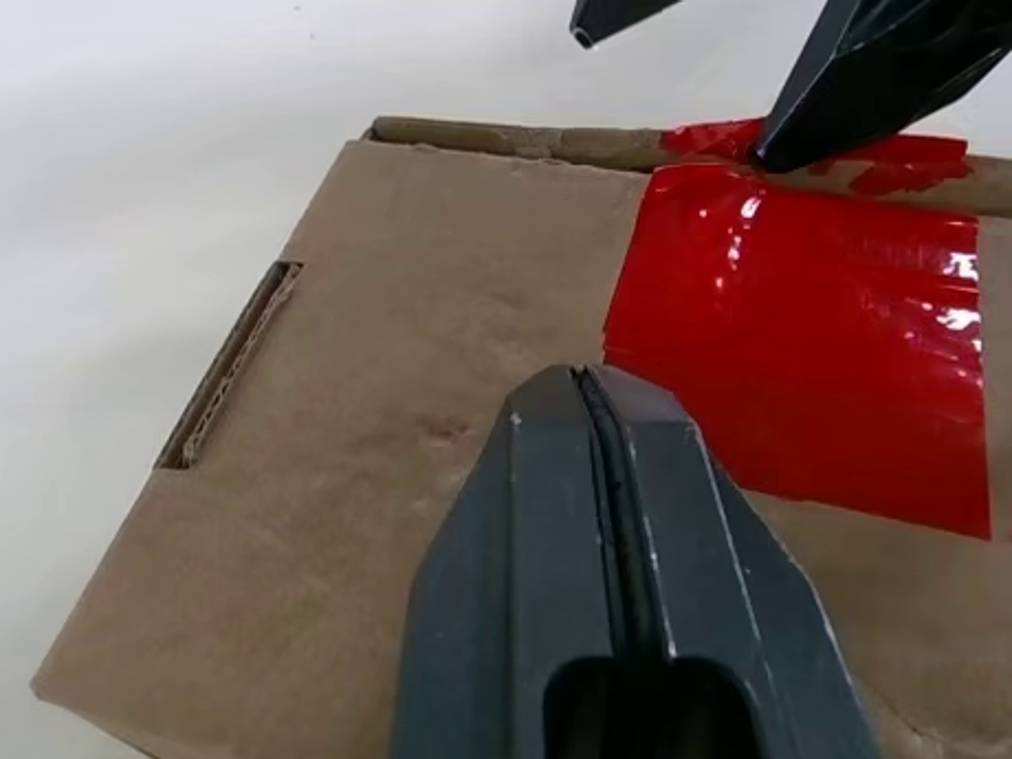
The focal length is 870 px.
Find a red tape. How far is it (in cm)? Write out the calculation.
Position in the image: (817, 342)
Opposite edges: (613, 303), (981, 379)
Span in pixels = √((981 - 613)² + (379 - 303)²) = 376 px
Actual span ≈ 4.7 cm
Distance from the camera = focal length · actual span / span in pixels = 870 · 4.7 / 376 = 10.9 cm
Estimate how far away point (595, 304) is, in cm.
11.9
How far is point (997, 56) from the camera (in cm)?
12.0
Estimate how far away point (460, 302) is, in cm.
12.2
